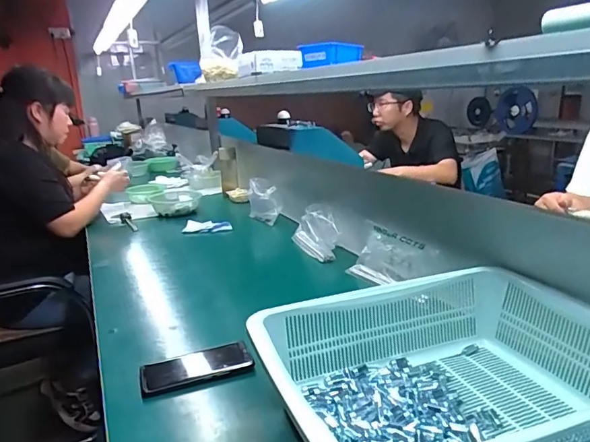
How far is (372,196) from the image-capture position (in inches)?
53.48

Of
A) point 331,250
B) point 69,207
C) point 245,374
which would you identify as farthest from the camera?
point 69,207

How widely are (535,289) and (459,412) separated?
245 mm

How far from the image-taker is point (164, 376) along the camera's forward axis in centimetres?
67.8

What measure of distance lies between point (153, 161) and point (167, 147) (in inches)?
12.13

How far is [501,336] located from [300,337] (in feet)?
1.059

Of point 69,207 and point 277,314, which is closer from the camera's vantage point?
point 277,314

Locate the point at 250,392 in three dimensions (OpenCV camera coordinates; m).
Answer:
(-0.064, 0.247, 0.661)

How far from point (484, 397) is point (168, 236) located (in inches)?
43.00

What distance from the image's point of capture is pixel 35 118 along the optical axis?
1.491 metres

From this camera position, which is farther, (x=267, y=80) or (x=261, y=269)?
(x=261, y=269)

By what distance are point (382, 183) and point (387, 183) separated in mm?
26

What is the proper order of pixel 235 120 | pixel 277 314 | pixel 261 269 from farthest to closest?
pixel 235 120 > pixel 261 269 > pixel 277 314

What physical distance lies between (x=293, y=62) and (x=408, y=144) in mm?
844

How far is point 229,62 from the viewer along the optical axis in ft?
5.527

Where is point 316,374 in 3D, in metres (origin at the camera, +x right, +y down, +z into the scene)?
(0.031, 0.218, 0.651)

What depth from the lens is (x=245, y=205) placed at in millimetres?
1772

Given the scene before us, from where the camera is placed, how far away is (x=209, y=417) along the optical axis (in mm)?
602

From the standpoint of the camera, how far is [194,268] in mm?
1456

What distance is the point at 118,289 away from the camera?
101.7cm

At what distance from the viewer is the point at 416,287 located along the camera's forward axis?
0.702 m

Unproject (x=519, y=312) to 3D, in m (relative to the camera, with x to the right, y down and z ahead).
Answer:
(0.341, 0.139, 0.697)

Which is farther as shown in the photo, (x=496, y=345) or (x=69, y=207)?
(x=69, y=207)
